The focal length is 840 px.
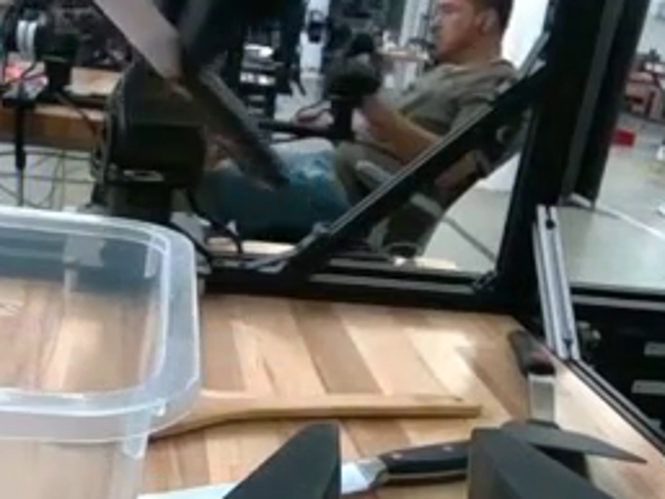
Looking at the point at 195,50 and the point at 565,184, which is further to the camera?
the point at 565,184

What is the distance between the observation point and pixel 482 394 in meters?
0.701

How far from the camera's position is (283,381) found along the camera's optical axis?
26.01 inches

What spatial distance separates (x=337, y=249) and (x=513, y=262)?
0.193 m

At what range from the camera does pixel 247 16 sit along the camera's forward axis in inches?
17.15

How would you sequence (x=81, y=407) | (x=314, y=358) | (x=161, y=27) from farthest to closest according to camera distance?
(x=314, y=358), (x=161, y=27), (x=81, y=407)

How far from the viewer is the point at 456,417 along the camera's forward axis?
0.643 metres

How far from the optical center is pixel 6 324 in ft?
1.164

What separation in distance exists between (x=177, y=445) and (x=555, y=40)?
0.538 meters

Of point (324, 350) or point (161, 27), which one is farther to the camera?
point (324, 350)

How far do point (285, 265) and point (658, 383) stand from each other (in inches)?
22.28

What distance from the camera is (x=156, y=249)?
334 millimetres

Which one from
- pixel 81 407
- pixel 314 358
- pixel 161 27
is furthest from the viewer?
pixel 314 358

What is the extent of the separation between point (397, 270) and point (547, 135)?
0.220 meters

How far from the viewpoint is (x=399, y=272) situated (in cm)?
94.7

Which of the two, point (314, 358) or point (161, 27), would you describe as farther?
point (314, 358)

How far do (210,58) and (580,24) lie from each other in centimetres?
50.6

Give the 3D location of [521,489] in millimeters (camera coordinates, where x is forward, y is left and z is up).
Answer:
(83, -19, -25)

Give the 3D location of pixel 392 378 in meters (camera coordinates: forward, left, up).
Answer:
(0.704, -0.050, -0.110)

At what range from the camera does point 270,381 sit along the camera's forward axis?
0.656m

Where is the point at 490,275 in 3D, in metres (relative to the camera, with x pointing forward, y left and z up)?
(0.940, -0.176, -0.030)

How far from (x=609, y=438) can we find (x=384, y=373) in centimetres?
19.1

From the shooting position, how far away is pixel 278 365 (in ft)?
2.286
